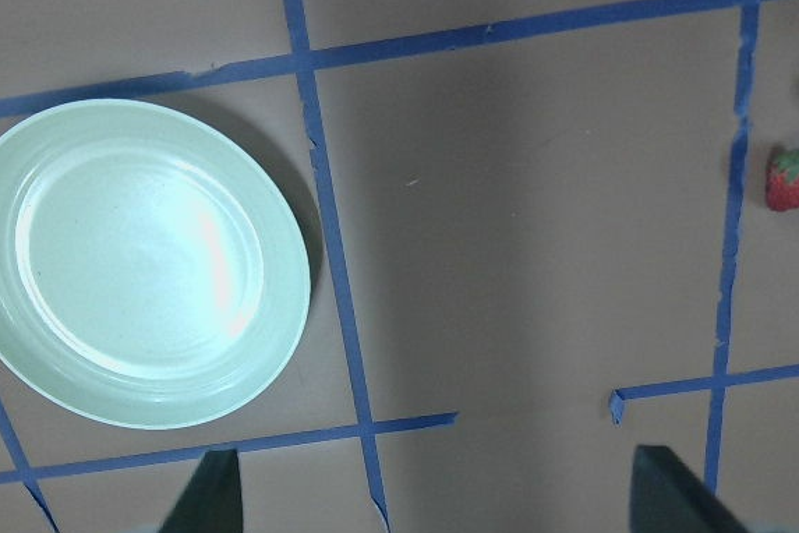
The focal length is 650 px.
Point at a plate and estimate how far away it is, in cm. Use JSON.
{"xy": [133, 261], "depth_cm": 38.3}
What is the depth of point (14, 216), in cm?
36.5
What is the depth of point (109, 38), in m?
0.339
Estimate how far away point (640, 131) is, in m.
0.366
